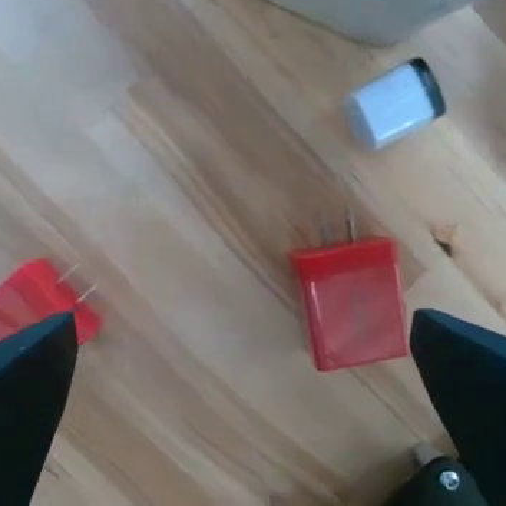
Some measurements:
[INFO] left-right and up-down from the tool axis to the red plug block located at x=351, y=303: 5.4 centimetres right / 4.1 centimetres down
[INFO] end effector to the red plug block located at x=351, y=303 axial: 9.3 centimetres
